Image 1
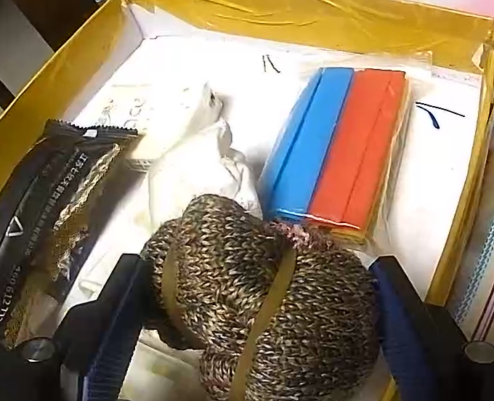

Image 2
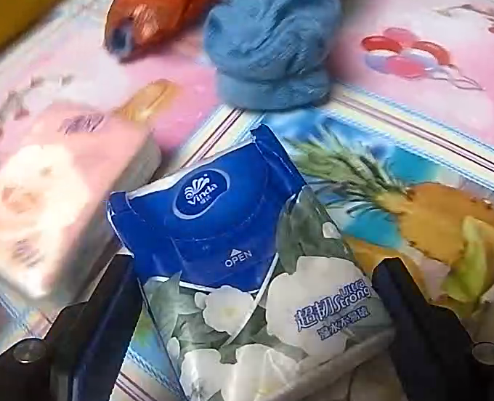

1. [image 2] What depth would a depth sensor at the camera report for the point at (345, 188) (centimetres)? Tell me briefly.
Maybe 17.4 centimetres.
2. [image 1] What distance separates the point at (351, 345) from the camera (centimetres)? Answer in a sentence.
That's 10.0 centimetres.
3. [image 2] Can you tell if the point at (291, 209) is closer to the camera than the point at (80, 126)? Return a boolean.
True
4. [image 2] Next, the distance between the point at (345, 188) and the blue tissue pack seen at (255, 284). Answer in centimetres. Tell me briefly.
Roughly 7.7 centimetres.
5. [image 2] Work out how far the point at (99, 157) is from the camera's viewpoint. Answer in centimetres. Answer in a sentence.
The camera is 16.0 centimetres from the point at (99, 157).
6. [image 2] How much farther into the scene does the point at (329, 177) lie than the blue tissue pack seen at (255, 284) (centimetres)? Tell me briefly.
Close to 6.6 centimetres.
